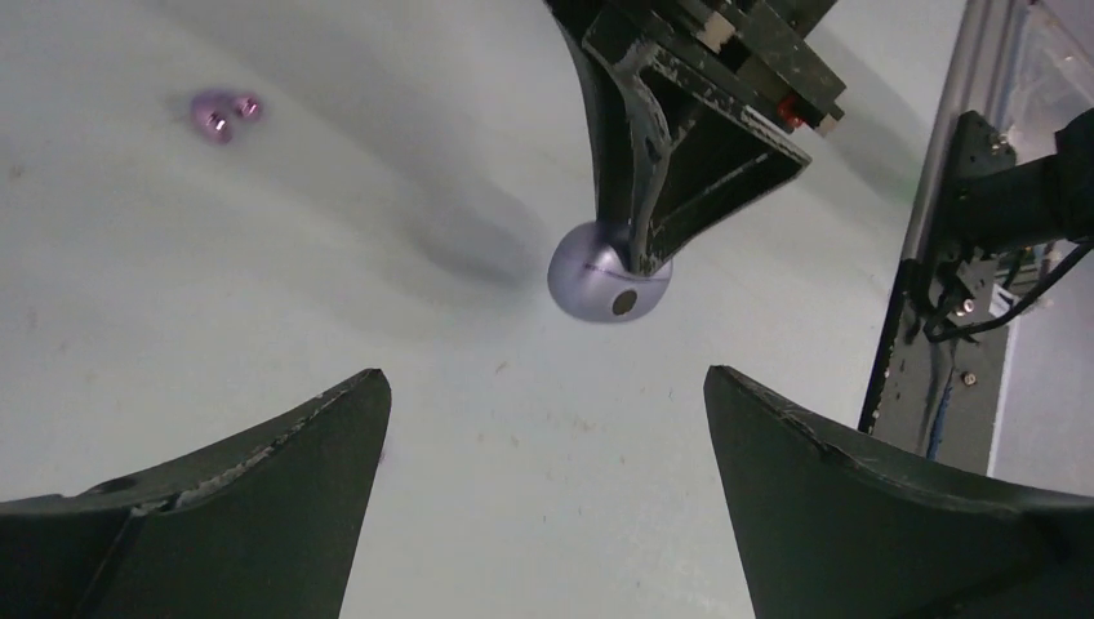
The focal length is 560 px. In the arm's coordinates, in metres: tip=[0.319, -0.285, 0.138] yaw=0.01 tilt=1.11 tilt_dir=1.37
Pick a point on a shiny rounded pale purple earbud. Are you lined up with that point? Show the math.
Shiny rounded pale purple earbud: pixel (218, 103)
Spot straight below the gripper: (444, 400)
Error right in the image ≈ -0.109 m
Error up in the image ≈ 0.131 m
Image right, in the arm's axes = (cos(yaw), sin(yaw)) = (cos(0.01), sin(0.01)) = (1.000, 0.010)
Image up, in the arm's axes = (-sin(yaw), cos(yaw)) = (-0.010, 1.000)
Move = error right · image right + error up · image up = -0.109 · (1.000, 0.010) + 0.131 · (-0.010, 1.000) = (-0.110, 0.130) m
Target = tip + move = (0.319, -0.285) + (-0.110, 0.130) = (0.209, -0.155) m
Length of the move = √((-0.110)² + 0.130²) = 0.170 m
Lined up (within 0.02 m)? 0.170 ≥ 0.02, so no
